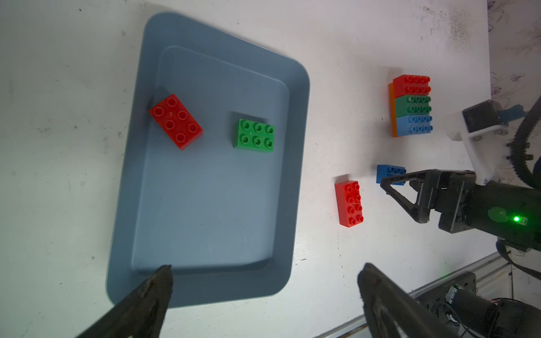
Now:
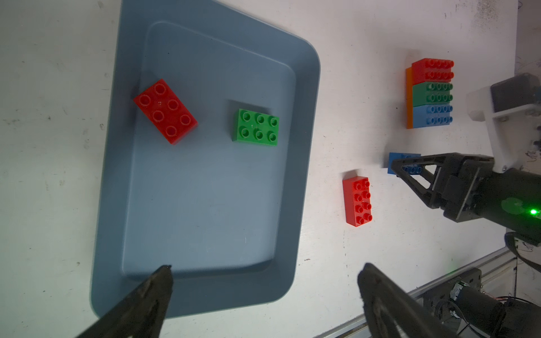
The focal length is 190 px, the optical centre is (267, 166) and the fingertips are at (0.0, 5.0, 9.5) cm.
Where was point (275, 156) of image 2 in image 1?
[272, 161]
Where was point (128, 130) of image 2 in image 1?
[142, 137]
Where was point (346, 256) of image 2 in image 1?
[340, 256]
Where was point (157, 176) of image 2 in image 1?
[166, 178]
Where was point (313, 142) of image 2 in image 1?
[306, 148]
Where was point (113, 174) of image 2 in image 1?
[128, 176]
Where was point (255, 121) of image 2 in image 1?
[254, 129]
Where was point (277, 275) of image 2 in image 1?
[275, 273]
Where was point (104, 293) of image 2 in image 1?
[117, 285]
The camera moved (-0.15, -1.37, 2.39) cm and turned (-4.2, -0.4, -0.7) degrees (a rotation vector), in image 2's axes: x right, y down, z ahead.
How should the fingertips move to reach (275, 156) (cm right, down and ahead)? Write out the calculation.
Same point in image 1: (272, 161)
Lens distortion: small
Without the rotation = (272, 161) rotated by (4.2, 0.4, 0.7) degrees = (274, 147)
Parallax in y = 147 − 156 = -9 px, too small to triangulate
Depth by eye ≈ 24.3 cm
Right of the camera = (x − centre x) × depth / focal length = (275 − 267) × 24.3 / 190 = 1.0 cm
Down from the camera = (y − centre y) × depth / focal length = (156 − 166) × 24.3 / 190 = -1.3 cm
Offset = (right, down, depth) − fingertips = (1.0, -1.3, 24.3) − (0.0, 5.0, 9.5) = (1.0, -6.3, 14.8) cm
If I closed now, would that point be between the fingertips? no
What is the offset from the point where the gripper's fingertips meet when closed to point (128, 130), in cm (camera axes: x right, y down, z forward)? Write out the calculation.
Same point in image 1: (142, 137)
Lens distortion: small
Without the rotation = (142, 137) rotated by (4.2, 0.4, 0.7) degrees = (143, 121)
Parallax in x = 143 − 128 = 15 px
Pixels from centre = 143 − 267 = -124 px
Depth = (focal length × move right − pixels from centre × move ahead) / parallax = (190 × (-0.15) − (-124) × 2.39) / 15 = (-28.5 − (-296.36)) / 15 = 267.86 / 15 = 17.9 cm
Right of the camera ≈ -13.2 cm
Down from the camera ≈ -3.2 cm
Offset = (right, down, depth) − fingertips = (-13.2, -3.2, 17.9) − (0.0, 5.0, 9.5) = (-13.2, -8.2, 8.4) cm
If I closed now, would that point be between the fingertips? no
